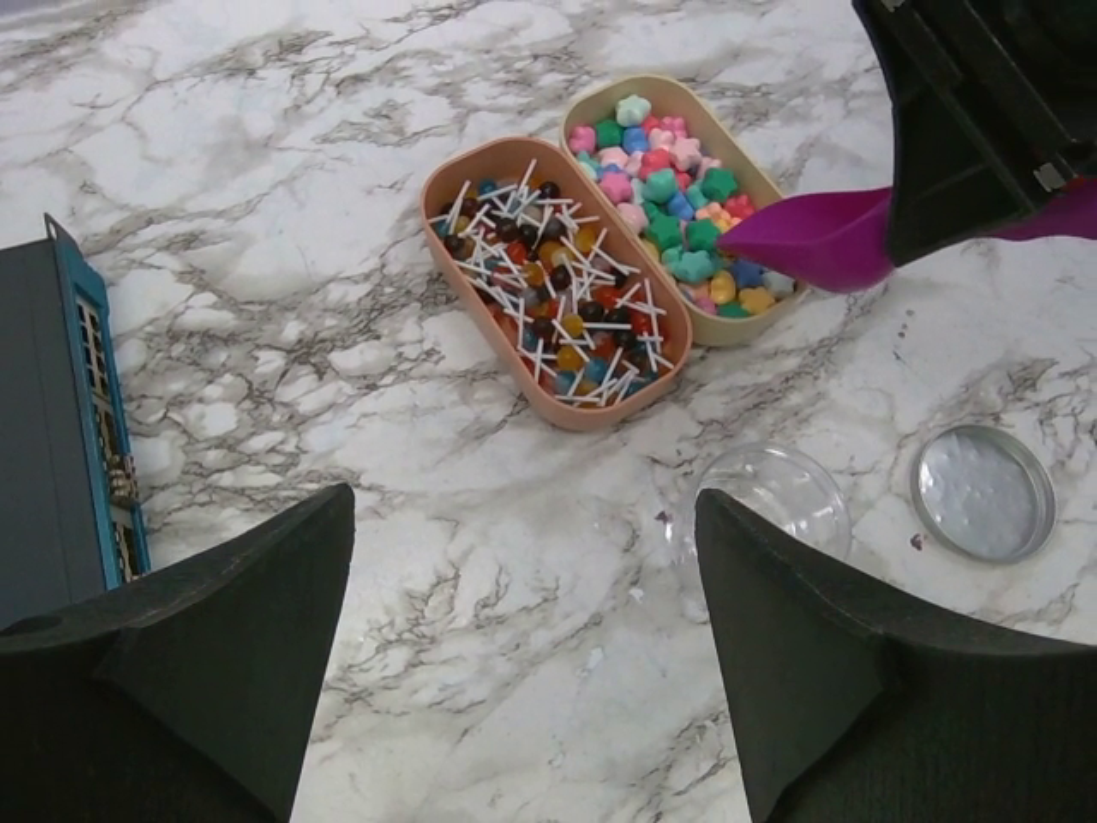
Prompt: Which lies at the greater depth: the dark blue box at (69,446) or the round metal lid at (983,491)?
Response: round metal lid

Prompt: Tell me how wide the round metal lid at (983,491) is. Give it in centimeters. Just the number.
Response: 9.2

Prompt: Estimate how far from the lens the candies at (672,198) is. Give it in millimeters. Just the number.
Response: 439

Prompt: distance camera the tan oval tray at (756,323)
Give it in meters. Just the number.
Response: 0.397

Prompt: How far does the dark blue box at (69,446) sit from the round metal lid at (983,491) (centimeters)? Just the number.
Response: 51.6

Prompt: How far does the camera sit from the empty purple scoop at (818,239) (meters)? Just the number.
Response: 0.339

